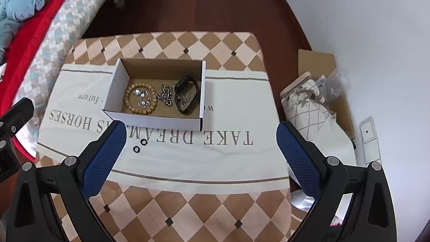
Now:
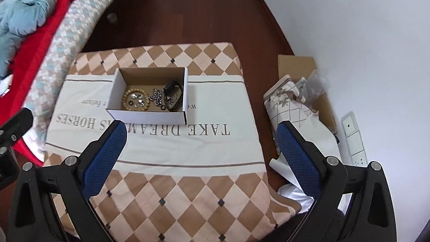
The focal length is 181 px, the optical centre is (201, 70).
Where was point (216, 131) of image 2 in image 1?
[237, 139]
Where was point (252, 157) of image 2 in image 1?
[277, 172]
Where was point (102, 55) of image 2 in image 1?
[103, 42]
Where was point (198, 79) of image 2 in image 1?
[217, 75]
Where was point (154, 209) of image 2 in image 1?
[159, 229]
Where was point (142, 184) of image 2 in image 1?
[146, 201]
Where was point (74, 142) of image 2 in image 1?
[67, 144]
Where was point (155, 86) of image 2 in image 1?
[165, 81]
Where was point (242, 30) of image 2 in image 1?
[258, 20]
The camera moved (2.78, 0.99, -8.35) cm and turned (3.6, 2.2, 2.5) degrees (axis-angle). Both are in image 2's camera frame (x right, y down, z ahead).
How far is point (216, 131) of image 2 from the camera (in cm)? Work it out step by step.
Match in image 1: (237, 139)
Lens distortion: too large to triangulate
Depth ~ 40.3 cm
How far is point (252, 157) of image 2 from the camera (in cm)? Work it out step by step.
Match in image 1: (277, 172)
Lens distortion: too large to triangulate
Depth ~ 36.1 cm
